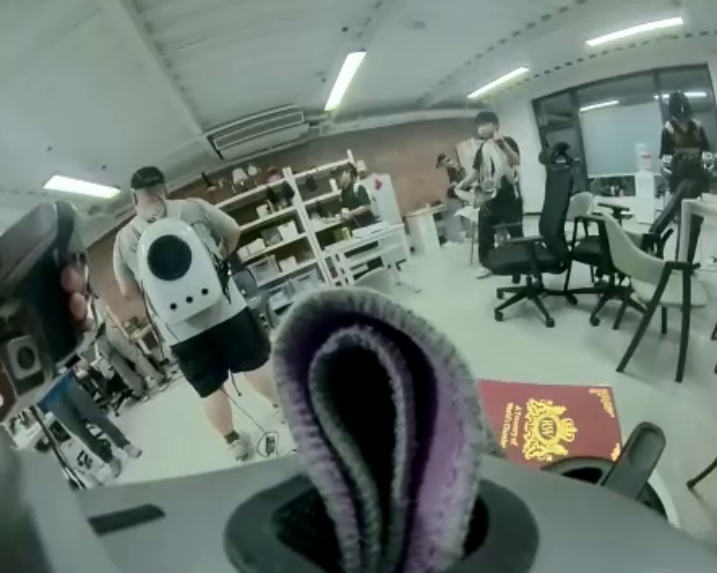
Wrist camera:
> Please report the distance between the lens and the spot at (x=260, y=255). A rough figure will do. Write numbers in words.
Three hundred seventy-three centimetres.
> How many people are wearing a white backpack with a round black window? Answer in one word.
One
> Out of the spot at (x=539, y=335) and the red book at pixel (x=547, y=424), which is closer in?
The red book at pixel (x=547, y=424).
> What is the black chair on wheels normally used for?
It is used for sitting on, usually while working at a desk.
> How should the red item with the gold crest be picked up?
Grip it firmly by its edges and lift it gently so the cover isn't bent or scratched.
